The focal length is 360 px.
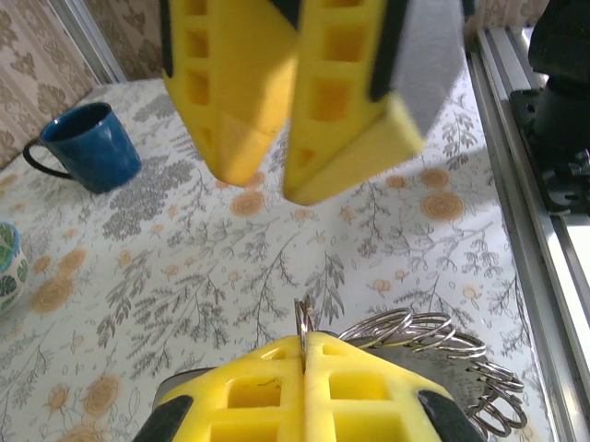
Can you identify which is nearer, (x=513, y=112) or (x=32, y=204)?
(x=513, y=112)

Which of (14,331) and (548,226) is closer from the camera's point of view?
(548,226)

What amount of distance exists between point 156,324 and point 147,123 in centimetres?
38.4

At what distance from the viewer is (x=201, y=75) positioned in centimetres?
10.5

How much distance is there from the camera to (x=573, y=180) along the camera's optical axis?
0.323 m

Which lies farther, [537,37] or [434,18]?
[537,37]

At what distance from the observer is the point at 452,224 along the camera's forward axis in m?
0.327

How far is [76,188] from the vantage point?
49.1 cm

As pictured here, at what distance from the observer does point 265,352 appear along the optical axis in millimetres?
81

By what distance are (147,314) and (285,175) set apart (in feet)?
0.929

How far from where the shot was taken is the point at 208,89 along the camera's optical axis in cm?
11.0

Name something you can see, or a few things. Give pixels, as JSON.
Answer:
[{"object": "coiled silver metal keyring", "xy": [415, 331]}]

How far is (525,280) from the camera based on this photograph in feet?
0.919

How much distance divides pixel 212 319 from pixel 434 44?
0.279 meters

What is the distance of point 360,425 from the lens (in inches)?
2.32

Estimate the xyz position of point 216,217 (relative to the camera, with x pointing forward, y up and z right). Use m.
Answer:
(0.394, 0.004, -0.090)

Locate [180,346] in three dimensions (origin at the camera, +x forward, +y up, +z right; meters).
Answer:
(0.296, -0.104, -0.098)

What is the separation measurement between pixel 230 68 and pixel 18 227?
49.1cm
